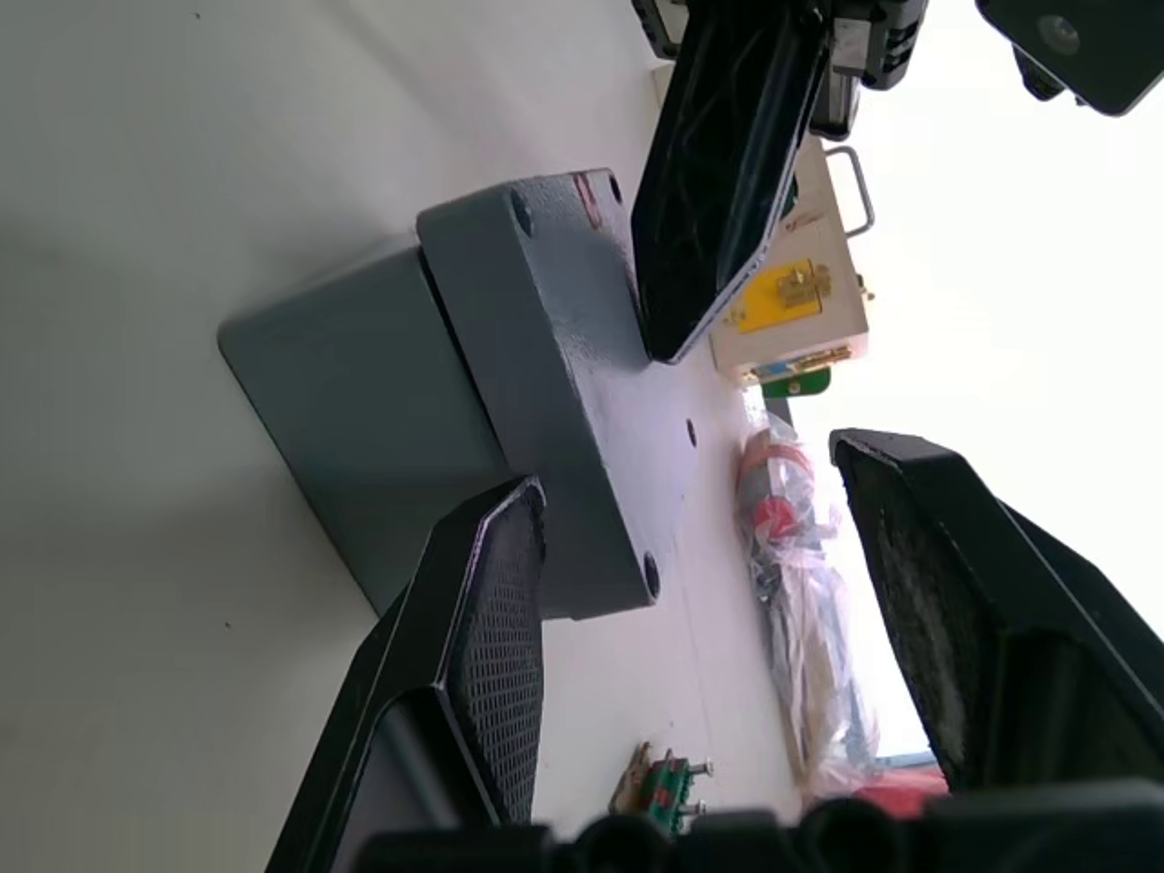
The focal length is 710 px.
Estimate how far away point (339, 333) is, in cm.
10.3
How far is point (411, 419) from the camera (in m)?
0.11
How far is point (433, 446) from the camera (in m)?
0.11
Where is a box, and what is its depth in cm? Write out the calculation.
Pixel: (344, 426)
Edges: (407, 247), (612, 612)
Size in pixels = √((612 - 407)² + (612 - 247)²) = 419 px
Physical size ≈ 6.5 cm
Depth = focal length × physical size / size in pixels = 710 × 6.5 / 419 = 11.0 cm
